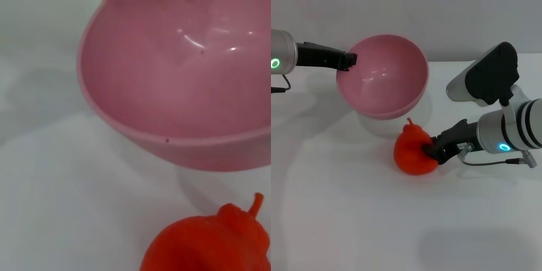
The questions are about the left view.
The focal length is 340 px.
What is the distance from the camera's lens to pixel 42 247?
0.275 meters

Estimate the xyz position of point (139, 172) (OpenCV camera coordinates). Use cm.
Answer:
(0.3, 3.4, 30.7)

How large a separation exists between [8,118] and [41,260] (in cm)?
16.5

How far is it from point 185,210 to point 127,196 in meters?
0.051

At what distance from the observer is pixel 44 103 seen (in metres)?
0.379

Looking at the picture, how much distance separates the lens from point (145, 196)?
292 millimetres

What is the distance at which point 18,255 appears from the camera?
0.274 metres

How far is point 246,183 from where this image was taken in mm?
289

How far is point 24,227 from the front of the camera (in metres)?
0.288

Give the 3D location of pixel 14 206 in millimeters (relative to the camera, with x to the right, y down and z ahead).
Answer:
(-104, 61, 302)

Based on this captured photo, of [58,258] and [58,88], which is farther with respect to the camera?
[58,88]

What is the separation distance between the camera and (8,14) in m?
0.490

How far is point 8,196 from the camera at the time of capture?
309 mm

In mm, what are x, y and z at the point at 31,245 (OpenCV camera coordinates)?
(-82, 87, 277)

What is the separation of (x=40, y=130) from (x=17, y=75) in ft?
0.318

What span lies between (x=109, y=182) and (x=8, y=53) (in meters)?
0.240

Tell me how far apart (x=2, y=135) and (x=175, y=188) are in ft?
0.611

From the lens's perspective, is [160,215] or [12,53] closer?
[160,215]

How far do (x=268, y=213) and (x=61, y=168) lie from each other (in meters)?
0.185

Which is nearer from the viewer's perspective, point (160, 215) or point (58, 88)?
point (160, 215)

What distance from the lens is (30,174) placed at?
1.054 feet
